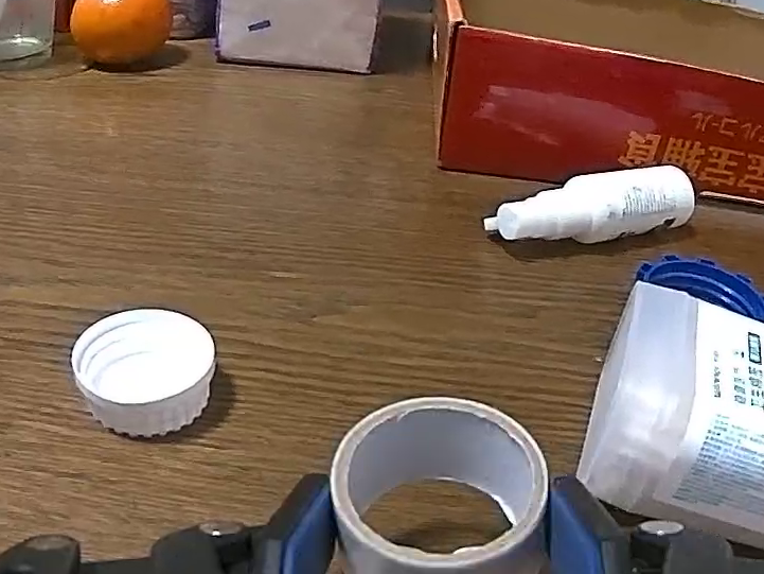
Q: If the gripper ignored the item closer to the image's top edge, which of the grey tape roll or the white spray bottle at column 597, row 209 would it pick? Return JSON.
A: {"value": "the grey tape roll"}
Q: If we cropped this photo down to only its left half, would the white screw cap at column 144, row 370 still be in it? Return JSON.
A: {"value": "yes"}
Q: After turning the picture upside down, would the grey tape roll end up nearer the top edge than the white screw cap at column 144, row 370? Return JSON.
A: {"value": "yes"}
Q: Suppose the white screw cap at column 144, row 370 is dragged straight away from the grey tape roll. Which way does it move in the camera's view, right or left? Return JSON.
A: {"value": "left"}
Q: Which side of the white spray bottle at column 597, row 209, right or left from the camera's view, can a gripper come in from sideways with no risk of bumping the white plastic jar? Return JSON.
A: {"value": "left"}
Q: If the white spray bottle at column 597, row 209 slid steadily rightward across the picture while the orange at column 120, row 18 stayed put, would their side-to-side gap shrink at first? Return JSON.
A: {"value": "no"}
